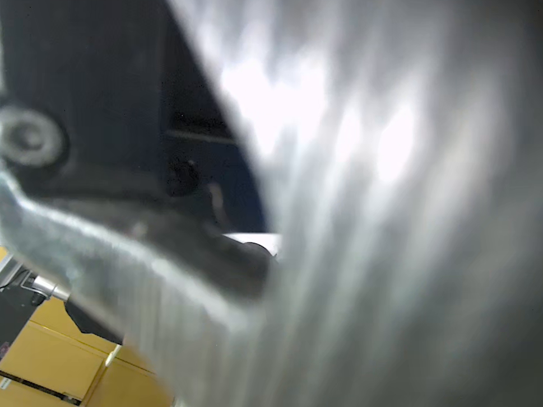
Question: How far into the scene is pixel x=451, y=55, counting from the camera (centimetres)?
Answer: 3.3

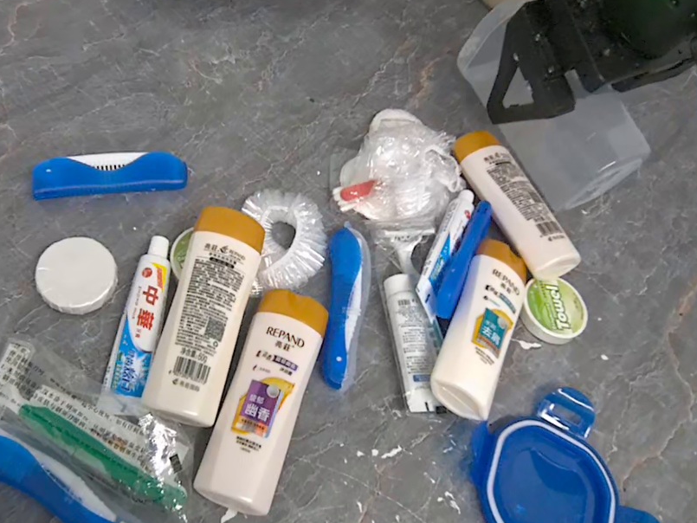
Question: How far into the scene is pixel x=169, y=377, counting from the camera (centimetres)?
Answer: 29.5

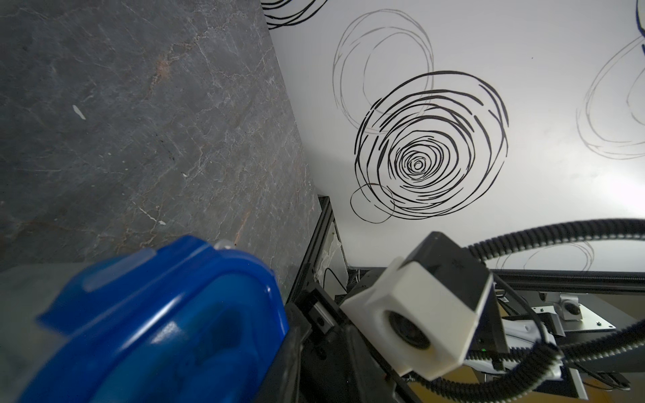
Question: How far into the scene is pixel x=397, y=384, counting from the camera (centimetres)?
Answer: 13.3

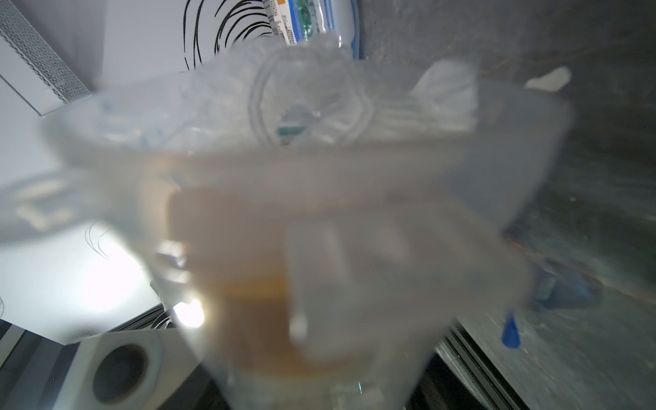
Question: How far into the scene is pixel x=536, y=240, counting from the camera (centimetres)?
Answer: 9.2

